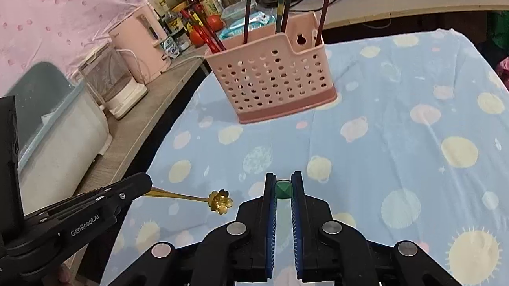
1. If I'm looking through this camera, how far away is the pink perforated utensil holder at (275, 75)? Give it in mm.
380 mm
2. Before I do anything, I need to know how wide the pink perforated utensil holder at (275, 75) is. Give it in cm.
17.9 cm
